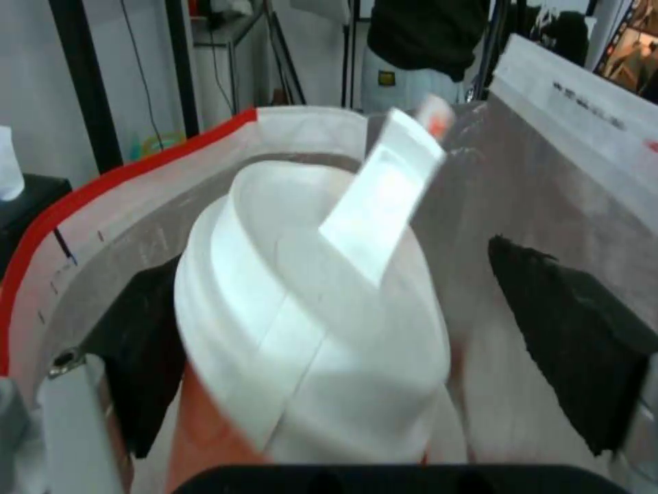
[request] From this vantage point, how far off is the point at (183, 155)? Use a full sentence.
[reply] Seen from the camera, the point at (183, 155) lies at a depth of 22.3 centimetres.
[request] What's the camera's distance to the point at (561, 159)? Use a full sentence.
[reply] Seen from the camera, the point at (561, 159) lies at a depth of 20.3 centimetres.
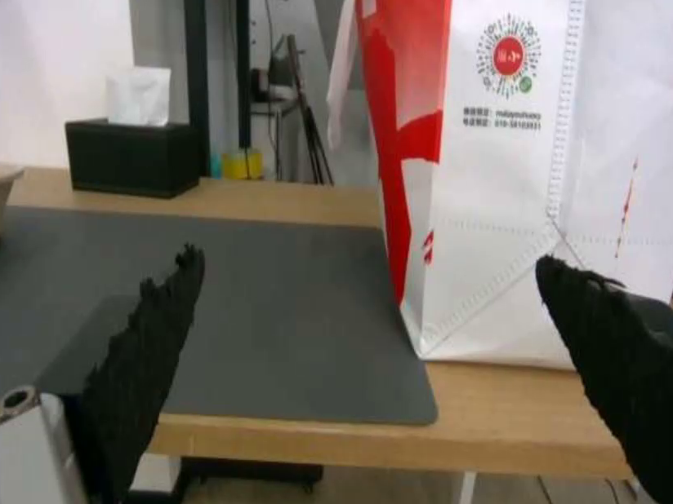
[request] From this vantage point, how far off is the point at (608, 407)? Use a full sentence.
[reply] Seen from the camera, the point at (608, 407) lies at a depth of 9.7 centimetres.
[request] What's the camera's distance to the point at (488, 355)? Use a full sentence.
[reply] Seen from the camera, the point at (488, 355) lies at a depth of 35.3 centimetres.
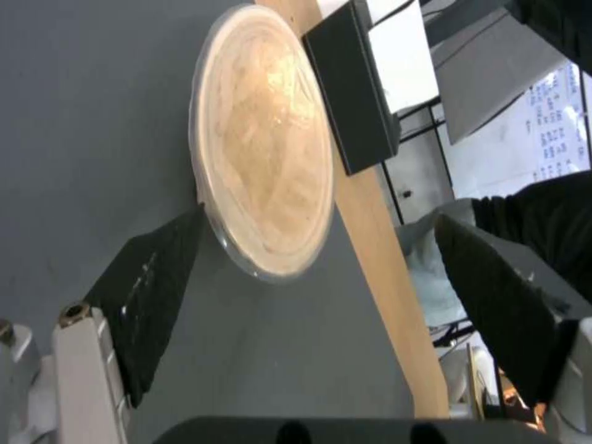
[request] From this vantage point, how far off is the beige pulp bowl located at (266, 141)? Use a full sentence.
[reply] Seen from the camera, the beige pulp bowl located at (266, 141) lies at a depth of 29.4 centimetres.
[request] What's the camera's distance to the point at (227, 115)? Use a full sentence.
[reply] Seen from the camera, the point at (227, 115) lies at a depth of 24.6 centimetres.
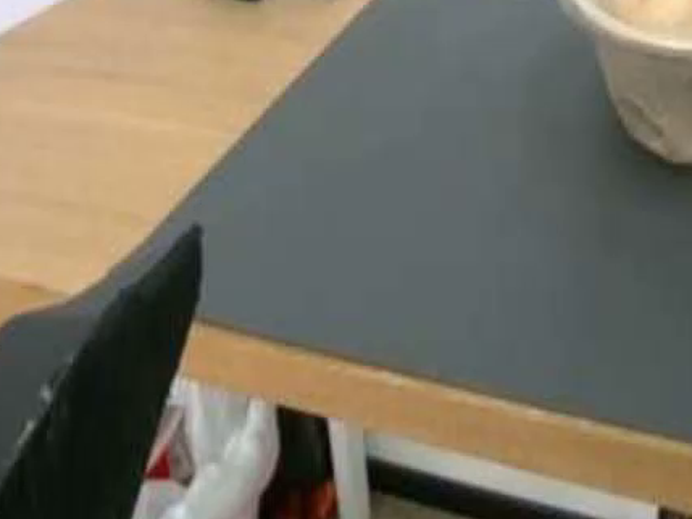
[request] From this vantage point, how far off is the point at (465, 334)? Use a full sentence.
[reply] Seen from the camera, the point at (465, 334) lies at a depth of 33.1 centimetres.
[request] What's the camera's distance to the point at (489, 118)? Use a full sentence.
[reply] Seen from the camera, the point at (489, 118) lies at a depth of 46.0 centimetres.
